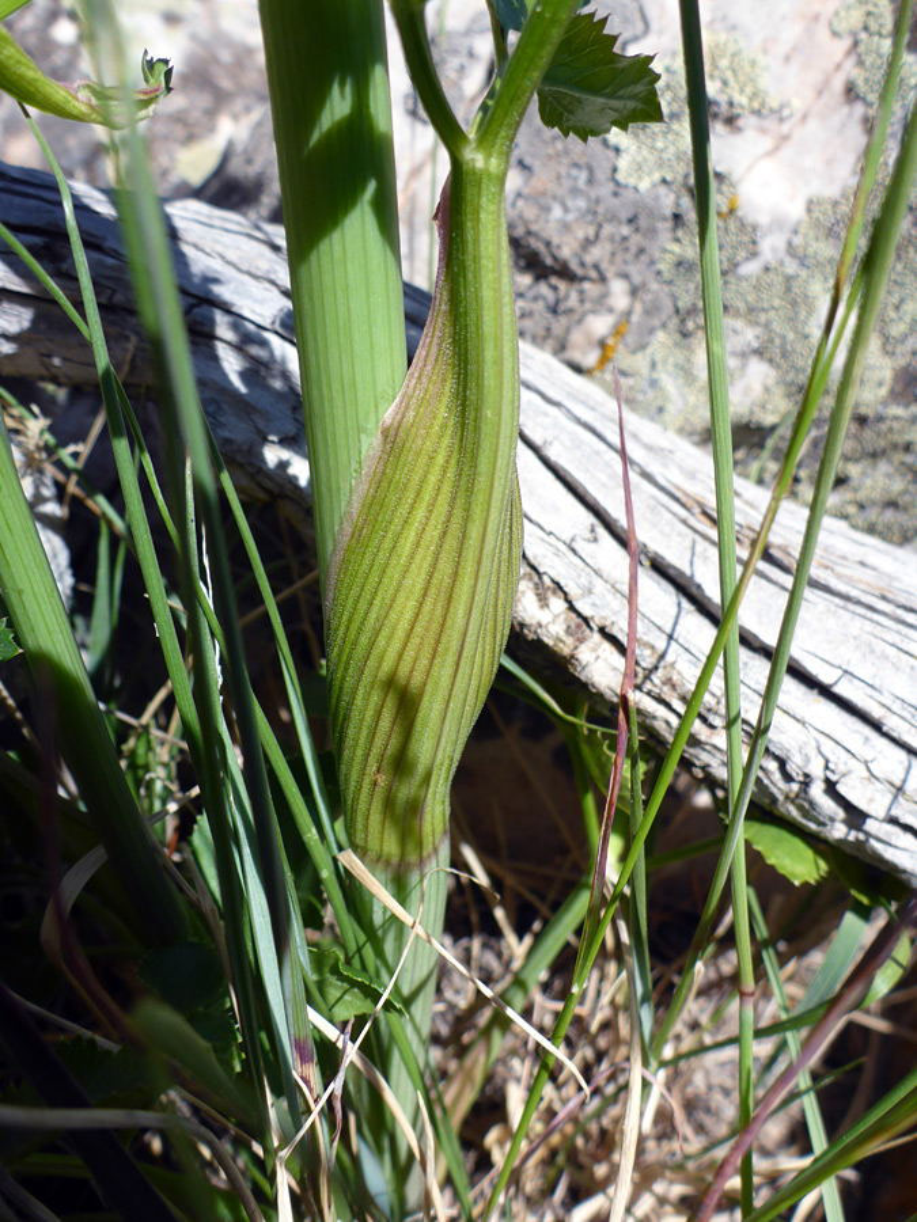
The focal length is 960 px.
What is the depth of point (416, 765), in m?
0.18
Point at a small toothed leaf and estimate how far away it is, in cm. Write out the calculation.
Pixel: (597, 83)
Edge pixels: (554, 54), (655, 122)
Size in pixels = √((655 − 554)² + (122 − 54)²) = 122 px
Actual size ≈ 1.9 cm
Depth = focal length × actual size ÷ size in pixels = 960 × 1.9 ÷ 122 = 15.0 cm
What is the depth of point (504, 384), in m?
0.14
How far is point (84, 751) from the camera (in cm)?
19.1
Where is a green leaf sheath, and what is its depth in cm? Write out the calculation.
Pixel: (429, 546)
Edge pixels: (381, 861), (489, 166)
Size in pixels = √((489 − 381)² + (861 − 166)²) = 703 px
Actual size ≈ 11.8 cm
Depth = focal length × actual size ÷ size in pixels = 960 × 11.8 ÷ 703 = 16.1 cm
